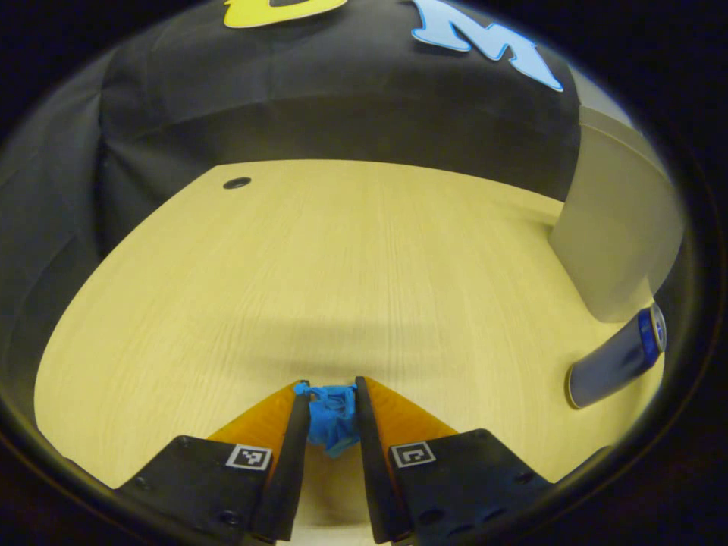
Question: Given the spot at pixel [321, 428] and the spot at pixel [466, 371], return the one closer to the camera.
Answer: the spot at pixel [321, 428]

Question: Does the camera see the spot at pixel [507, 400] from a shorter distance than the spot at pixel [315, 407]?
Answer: no

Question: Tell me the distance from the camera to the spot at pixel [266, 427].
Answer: approx. 0.077 metres

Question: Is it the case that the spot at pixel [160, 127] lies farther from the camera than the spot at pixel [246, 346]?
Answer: yes

